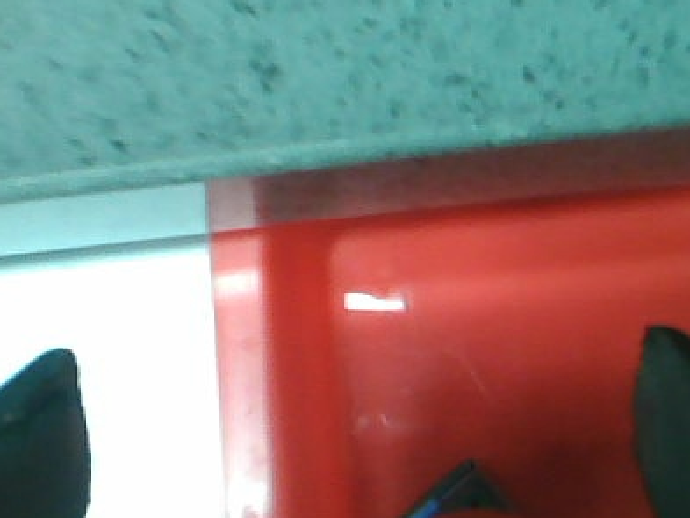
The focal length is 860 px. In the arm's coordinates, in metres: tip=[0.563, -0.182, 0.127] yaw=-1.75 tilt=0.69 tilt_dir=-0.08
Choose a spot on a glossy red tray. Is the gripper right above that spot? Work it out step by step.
Glossy red tray: pixel (395, 348)
Going straight down, the gripper lands at: (409, 430)
Gap right in the picture ≈ -0.002 m
Gap up in the picture ≈ 0.019 m
Picture right, in the arm's axes = (cos(yaw), sin(yaw)) = (cos(-1.75), sin(-1.75)) = (-0.178, -0.984)
Picture up, in the arm's axes = (-sin(yaw), cos(yaw)) = (0.984, -0.178)
Move = gap right · picture right + gap up · picture up = -0.002 · (-0.178, -0.984) + 0.019 · (0.984, -0.178) = (0.019, -0.001) m
New position = tip + move = (0.563, -0.182) + (0.019, -0.001) = (0.582, -0.183) m
Distance to move = √(0.019² + (-0.001)²) = 0.019 m
Lined up (within 0.02 m)? 0.019 < 0.02, so yes
